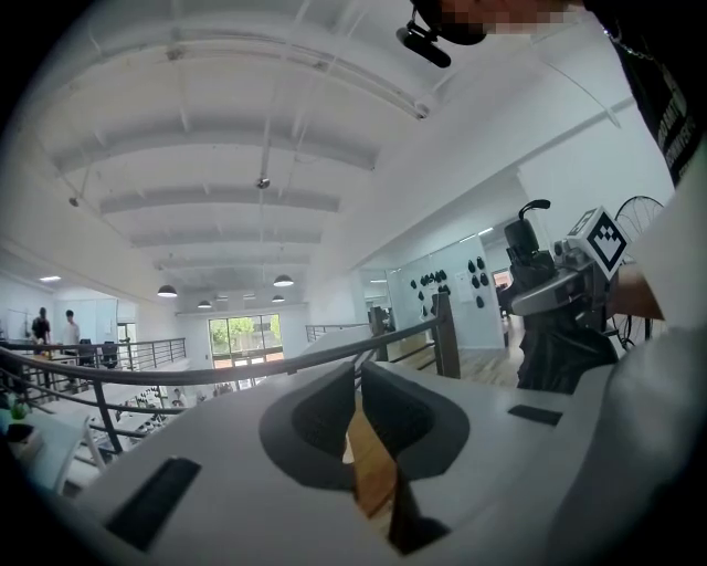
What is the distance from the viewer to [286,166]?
226.8 cm

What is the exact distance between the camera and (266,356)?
6219 millimetres

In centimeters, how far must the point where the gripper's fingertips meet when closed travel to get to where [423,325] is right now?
154.5

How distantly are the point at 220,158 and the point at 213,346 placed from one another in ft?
22.563

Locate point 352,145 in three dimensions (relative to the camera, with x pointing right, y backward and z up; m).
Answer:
(-0.021, -2.077, 2.039)

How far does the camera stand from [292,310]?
672.2 cm

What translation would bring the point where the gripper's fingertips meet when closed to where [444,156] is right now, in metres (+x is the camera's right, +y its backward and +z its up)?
(0.946, -1.279, 1.383)

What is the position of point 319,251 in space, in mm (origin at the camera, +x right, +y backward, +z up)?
(-1024, -4837, 907)

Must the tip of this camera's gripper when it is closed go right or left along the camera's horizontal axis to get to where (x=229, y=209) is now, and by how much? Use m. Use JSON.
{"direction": "left", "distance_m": 2.616}

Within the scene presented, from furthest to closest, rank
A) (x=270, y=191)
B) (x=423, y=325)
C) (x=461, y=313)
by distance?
(x=461, y=313), (x=270, y=191), (x=423, y=325)

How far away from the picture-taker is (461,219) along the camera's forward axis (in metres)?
2.007

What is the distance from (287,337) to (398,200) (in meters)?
6.500

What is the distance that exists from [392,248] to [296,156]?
1971 mm

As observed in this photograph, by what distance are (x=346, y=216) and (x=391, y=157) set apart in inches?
59.67

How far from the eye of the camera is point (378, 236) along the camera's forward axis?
2.515 m

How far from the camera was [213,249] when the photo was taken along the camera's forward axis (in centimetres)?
392.2

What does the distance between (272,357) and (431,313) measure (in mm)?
6393

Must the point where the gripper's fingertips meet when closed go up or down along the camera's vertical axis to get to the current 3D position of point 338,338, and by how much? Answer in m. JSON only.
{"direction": "down", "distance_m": 0.832}

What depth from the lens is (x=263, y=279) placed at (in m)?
5.702

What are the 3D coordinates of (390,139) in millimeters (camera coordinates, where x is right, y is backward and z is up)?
(531, -1986, 2095)

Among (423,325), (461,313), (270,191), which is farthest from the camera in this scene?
(461,313)

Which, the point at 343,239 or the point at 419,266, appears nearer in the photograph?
the point at 343,239

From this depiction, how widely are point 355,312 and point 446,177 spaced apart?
3.165 meters

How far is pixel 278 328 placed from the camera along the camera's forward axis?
6.542 meters

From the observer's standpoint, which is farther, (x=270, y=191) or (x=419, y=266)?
(x=419, y=266)

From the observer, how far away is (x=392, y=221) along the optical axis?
2212 mm

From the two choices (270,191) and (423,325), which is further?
(270,191)
